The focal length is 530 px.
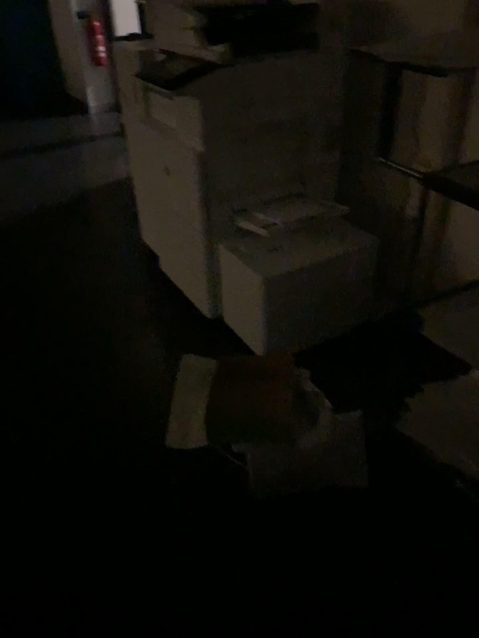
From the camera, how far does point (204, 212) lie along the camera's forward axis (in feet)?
6.74

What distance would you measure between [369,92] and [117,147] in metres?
2.98

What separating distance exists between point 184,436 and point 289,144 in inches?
45.6

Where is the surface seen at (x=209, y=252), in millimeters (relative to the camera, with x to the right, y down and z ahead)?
(-113, -236, 2078)

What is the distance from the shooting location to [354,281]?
7.00ft

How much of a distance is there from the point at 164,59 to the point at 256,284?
1.00 m

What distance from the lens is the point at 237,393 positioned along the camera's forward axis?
5.16 feet

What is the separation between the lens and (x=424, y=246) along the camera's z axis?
2.14 meters

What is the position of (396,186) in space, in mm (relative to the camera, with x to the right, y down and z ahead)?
(640, -507, 2154)

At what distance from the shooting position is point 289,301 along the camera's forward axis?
1904 mm

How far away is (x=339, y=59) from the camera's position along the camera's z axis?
81.3 inches

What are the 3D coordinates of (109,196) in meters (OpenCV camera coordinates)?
(-0.87, -0.78, 3.61)

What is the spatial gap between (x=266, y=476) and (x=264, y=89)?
52.9 inches

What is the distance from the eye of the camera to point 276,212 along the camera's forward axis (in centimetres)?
203

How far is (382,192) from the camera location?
88.3 inches

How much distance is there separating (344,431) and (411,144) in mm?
1053

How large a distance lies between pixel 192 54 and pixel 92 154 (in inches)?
110

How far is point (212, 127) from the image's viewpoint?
6.23ft
